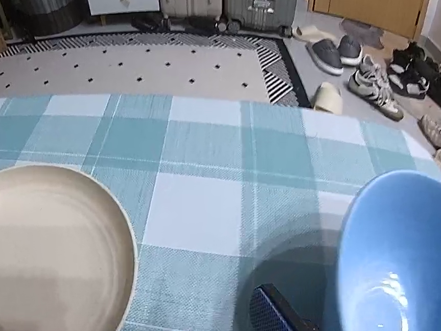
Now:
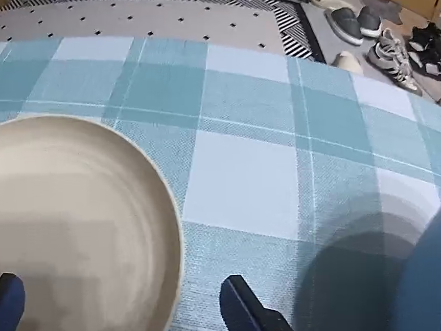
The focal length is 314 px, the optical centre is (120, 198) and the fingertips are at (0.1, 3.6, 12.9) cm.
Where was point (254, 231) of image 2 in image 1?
[201, 250]
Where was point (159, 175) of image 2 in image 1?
[121, 209]
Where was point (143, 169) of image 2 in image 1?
[110, 205]
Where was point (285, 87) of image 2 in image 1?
[237, 130]
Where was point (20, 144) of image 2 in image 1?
[15, 187]
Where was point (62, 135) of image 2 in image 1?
[48, 180]
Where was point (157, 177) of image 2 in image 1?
[120, 211]
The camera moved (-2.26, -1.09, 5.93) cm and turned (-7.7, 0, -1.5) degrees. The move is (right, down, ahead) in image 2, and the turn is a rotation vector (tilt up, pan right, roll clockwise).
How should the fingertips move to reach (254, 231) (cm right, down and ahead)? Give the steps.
Same point in image 1: (201, 250)
Lens distortion: too large to triangulate
Estimated depth ≈ 19.2 cm
Right of the camera ≈ 8.8 cm
Down from the camera ≈ 2.2 cm
From the fingertips = (right, down, depth) - fingertips = (8.8, 2.2, 19.2) - (0.1, 3.6, 12.9) = (8.7, -1.4, 6.3) cm
Between the fingers? no
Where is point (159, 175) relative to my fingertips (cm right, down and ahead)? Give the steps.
Same point in image 1: (121, 209)
Lens distortion: small
Without the rotation = (121, 209) rotated by (7.7, 0, 1.5) degrees = (121, 167)
Disparity in x = 121 - 159 = -38 px
Pixels from centre = 121 - 120 = 1 px
Depth = (focal length · move right - pixels from centre · move ahead) / disparity = (314 · (-2.26) - 1 · 5.93) / (-38) = (-709.64 - 5.93) / (-38) = -715.57 / (-38) = 18.8 cm
Right of the camera = (x - centre x) · depth / focal length = (159 - 120) · 18.8 / 314 = 2.3 cm
Down from the camera = (y - centre y) · depth / focal length = (175 - 198) · 18.8 / 314 = -1.4 cm
From the fingertips = (right, down, depth) - fingertips = (2.3, -1.4, 18.8) - (0.1, 3.6, 12.9) = (2.2, -5.0, 5.9) cm
Between the fingers? no
